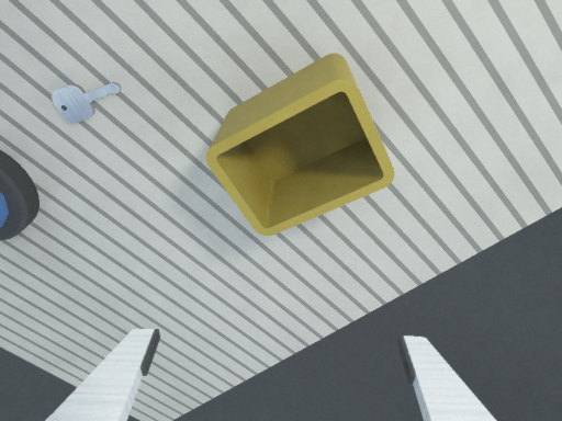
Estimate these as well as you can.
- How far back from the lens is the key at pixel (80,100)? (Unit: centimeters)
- It's roughly 27.8 cm from the lens.
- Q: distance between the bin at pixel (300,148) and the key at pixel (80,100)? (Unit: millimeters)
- Straight line: 164 mm.
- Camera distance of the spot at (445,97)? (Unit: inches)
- Estimated at 10.5 in.
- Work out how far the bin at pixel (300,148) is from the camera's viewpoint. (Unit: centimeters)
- It's about 29.0 cm away.
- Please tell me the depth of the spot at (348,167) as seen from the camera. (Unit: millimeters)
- About 260 mm from the camera.
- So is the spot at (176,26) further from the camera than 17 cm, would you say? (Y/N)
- Y
